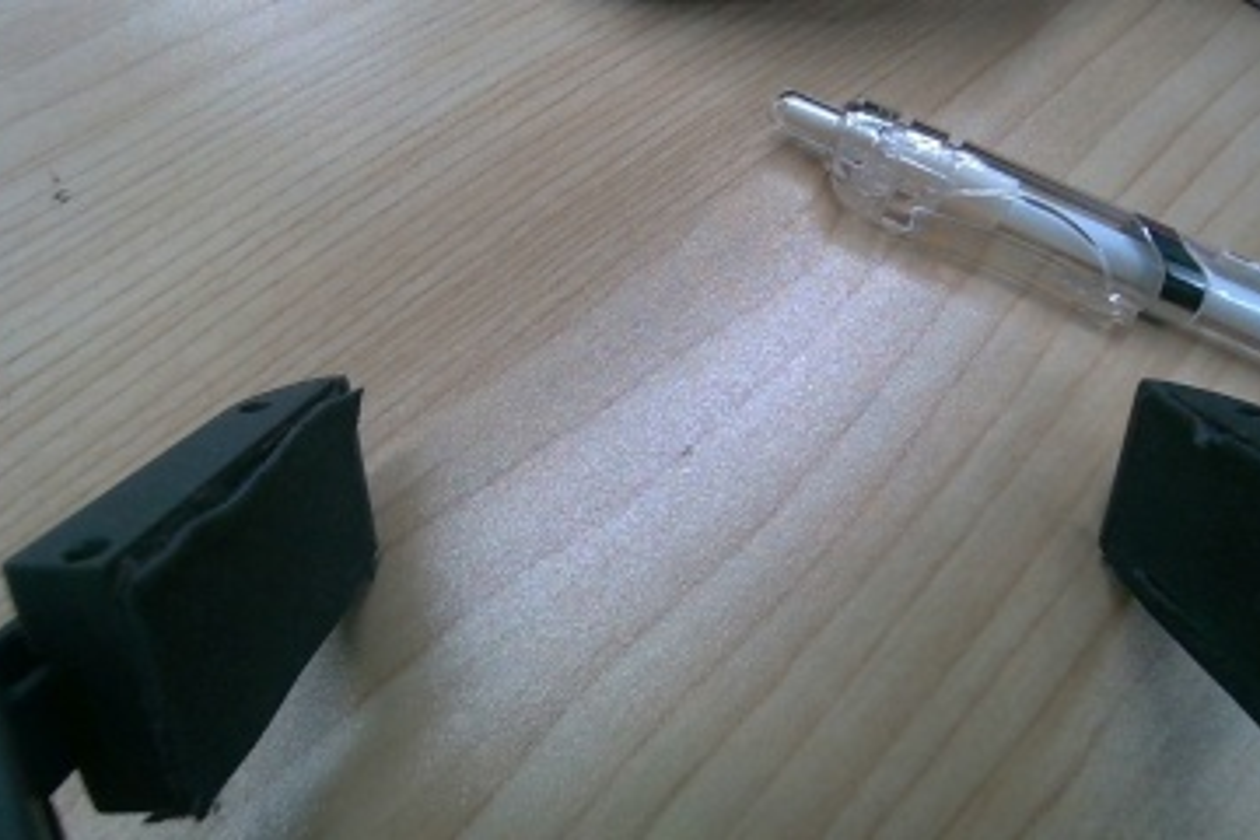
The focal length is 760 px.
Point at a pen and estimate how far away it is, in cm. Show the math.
Location: (1020, 229)
Endpoints: (1086, 309), (1127, 212)
Apparent size = √((1127 - 1086)² + (309 - 212)²) = 105 px
Actual size ≈ 1.4 cm
Depth = focal length · actual size / apparent size = 760 · 1.4 / 105 = 10.1 cm
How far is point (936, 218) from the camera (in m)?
0.113
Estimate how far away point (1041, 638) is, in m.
0.091
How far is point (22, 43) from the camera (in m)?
0.127
